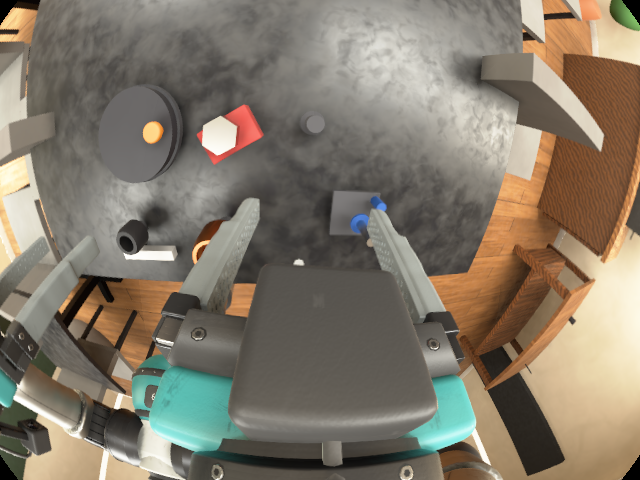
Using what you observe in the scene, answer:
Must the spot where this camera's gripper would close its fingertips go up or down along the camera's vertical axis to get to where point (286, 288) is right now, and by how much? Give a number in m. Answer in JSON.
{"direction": "down", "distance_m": 0.029}

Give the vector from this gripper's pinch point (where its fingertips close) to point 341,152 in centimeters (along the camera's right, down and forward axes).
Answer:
(4.1, -13.4, 21.9)

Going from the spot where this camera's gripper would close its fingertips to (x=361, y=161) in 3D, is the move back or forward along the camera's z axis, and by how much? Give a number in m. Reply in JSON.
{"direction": "forward", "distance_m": 0.231}

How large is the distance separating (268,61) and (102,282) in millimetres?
1987

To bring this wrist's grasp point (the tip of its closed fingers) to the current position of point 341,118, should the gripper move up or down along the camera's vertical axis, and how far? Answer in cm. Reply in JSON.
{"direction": "up", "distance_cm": 18.6}

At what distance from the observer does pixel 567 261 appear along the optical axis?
4.903ft

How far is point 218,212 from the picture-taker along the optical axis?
1.349 ft

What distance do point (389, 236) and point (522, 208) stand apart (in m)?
2.170

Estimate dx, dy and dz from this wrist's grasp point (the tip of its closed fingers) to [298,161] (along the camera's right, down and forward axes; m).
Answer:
(-0.033, -0.116, 0.218)

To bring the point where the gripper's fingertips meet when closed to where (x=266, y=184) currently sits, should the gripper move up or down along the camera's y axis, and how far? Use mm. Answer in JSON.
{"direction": "up", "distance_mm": 80}

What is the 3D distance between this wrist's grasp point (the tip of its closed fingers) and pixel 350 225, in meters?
0.237

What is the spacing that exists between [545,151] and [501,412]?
140.67 inches

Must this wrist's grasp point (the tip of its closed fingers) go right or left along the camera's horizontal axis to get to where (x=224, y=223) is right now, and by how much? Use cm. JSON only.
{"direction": "left", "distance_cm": 5.0}

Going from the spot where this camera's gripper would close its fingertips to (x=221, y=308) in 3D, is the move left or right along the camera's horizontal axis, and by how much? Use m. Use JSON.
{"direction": "left", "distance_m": 0.039}

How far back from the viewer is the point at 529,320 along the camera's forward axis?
2093 mm

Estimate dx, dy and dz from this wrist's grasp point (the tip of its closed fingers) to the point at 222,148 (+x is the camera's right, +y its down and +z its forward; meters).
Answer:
(-0.139, -0.115, 0.135)

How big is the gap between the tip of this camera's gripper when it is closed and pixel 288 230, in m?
0.290

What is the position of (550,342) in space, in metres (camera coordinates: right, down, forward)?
(2.782, 1.237, 1.605)

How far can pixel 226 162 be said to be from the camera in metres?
0.366

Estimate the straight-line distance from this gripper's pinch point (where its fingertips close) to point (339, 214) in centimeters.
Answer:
26.4
